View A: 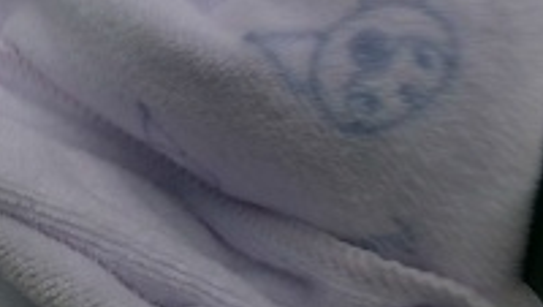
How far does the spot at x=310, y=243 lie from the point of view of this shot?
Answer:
The depth is 10.2 centimetres.
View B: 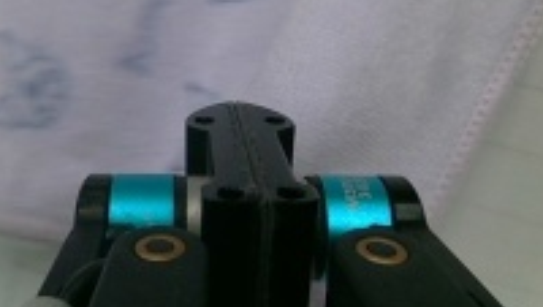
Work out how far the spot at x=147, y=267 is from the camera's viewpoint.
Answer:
About 7.0 centimetres from the camera.
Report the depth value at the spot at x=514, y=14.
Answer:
About 17.7 centimetres.
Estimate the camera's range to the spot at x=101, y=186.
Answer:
About 8.8 centimetres.
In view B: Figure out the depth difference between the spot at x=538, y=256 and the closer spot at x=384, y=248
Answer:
The spot at x=538, y=256 sits 11.1 centimetres further back.
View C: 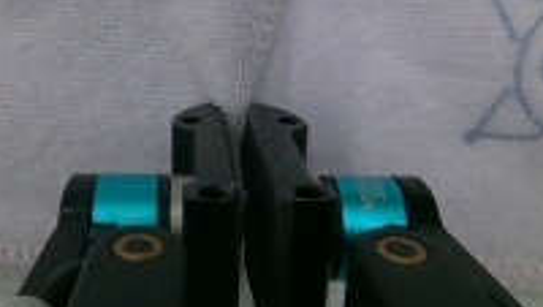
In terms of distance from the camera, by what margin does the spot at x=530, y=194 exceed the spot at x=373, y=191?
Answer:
The gap is 3.5 centimetres.
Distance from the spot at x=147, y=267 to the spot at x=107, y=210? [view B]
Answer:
That's roughly 1.9 centimetres.
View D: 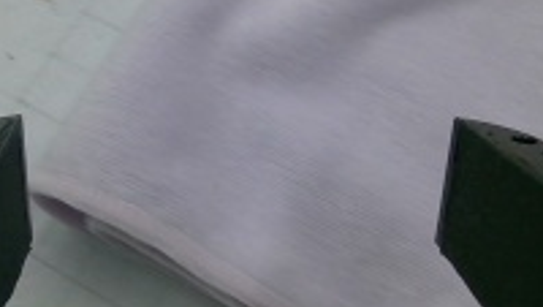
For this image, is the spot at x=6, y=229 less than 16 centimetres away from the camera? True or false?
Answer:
True.
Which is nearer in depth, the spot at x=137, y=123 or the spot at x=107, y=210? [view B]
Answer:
The spot at x=107, y=210 is closer.
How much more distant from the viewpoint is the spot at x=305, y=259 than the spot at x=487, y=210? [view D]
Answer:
Roughly 7.6 centimetres.
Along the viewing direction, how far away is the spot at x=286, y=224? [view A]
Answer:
I'd estimate 10.4 centimetres.
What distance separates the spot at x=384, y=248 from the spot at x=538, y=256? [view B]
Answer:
Roughly 12.9 centimetres in a straight line.
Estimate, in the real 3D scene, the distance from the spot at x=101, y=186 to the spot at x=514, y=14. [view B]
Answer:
Somewhere around 13.7 centimetres.
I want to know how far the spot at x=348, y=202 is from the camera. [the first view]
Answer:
9.7 centimetres, roughly.
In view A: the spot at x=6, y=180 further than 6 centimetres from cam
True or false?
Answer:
True.
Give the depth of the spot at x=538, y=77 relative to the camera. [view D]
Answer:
21.0 centimetres from the camera.
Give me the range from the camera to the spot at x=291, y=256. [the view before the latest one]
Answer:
Looks like 8.0 centimetres.
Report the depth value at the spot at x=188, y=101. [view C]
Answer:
It's 9.7 centimetres away.
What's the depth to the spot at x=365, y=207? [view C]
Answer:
Around 8.3 centimetres.
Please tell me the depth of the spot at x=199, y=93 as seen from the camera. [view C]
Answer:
About 9.7 centimetres from the camera.
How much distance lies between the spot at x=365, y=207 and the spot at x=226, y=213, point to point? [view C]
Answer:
approx 1.9 centimetres
